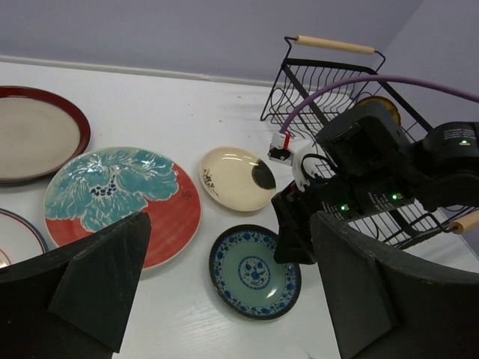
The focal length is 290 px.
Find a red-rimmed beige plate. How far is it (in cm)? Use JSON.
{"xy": [43, 129], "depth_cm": 46.5}
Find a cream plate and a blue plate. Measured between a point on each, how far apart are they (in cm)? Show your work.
Cream plate: pixel (236, 179), depth ≈ 55.8 cm
Blue plate: pixel (258, 287), depth ≈ 43.8 cm
Offset in the image plane ≈ 16.8 cm
Depth offset = 55.8 - 43.8 = 12.0 cm
Distance = √(offset in the image plane² + depth offset²) = √(16.8² + 12.0²) = 20.6 cm
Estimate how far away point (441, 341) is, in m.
0.059
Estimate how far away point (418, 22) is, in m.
0.794
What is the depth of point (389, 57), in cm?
87.4
